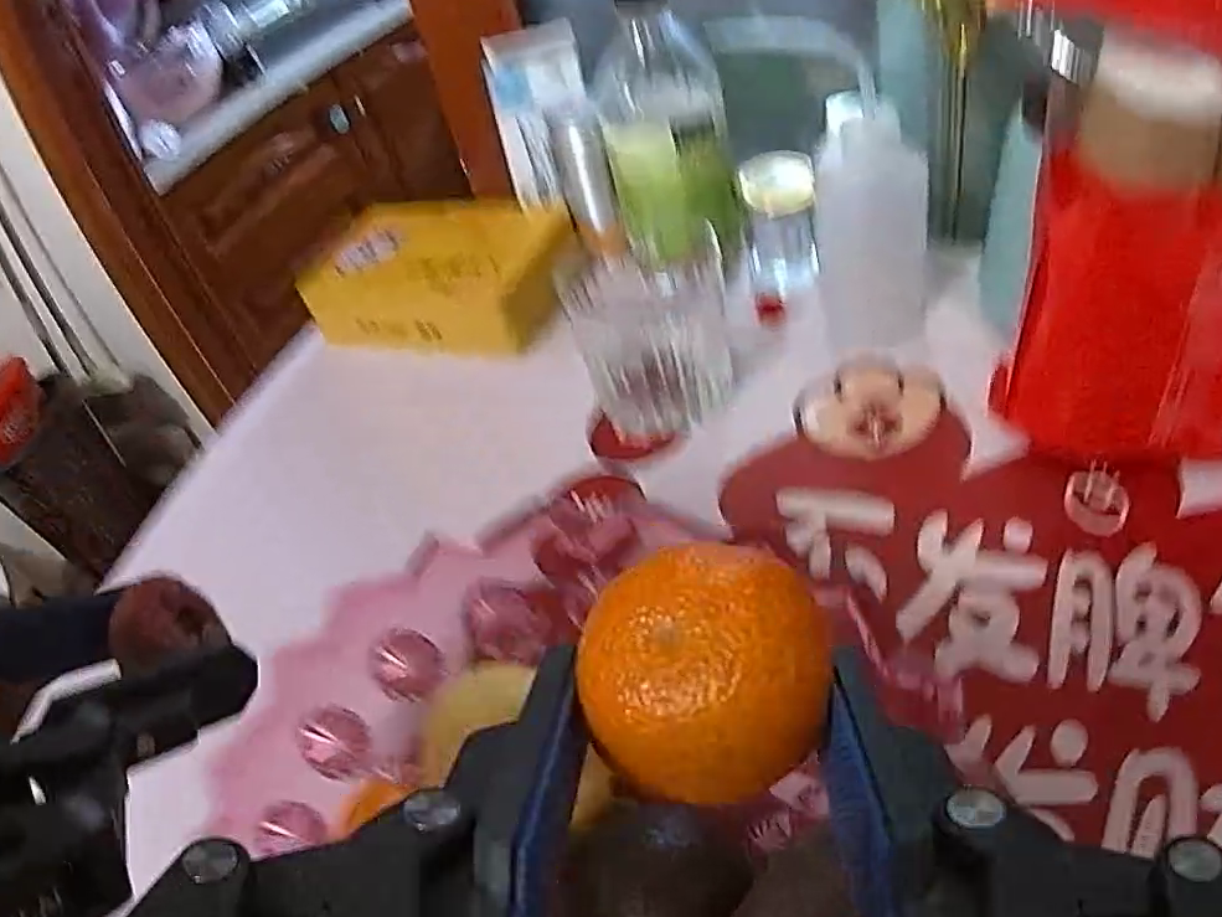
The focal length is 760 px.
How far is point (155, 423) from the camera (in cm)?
116.6
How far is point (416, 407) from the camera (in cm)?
44.0
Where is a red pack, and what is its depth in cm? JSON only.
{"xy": [1182, 326], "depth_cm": 27.3}
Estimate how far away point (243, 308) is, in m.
1.16
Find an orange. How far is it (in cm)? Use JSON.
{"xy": [700, 674], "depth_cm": 10.0}
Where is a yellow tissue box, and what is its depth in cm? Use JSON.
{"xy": [432, 276], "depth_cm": 45.0}
